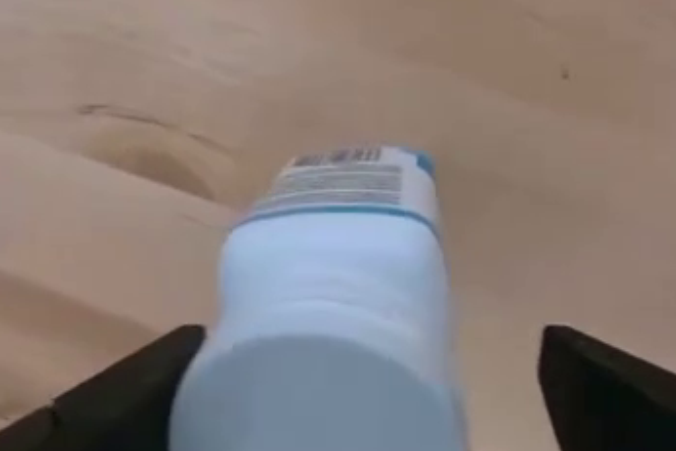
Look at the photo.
The horizontal offset in the image from the tool tip to the white bottle at <323, 354> is 1.0cm left.
With the gripper as reference, the cap at <200, 422> sits to the left.
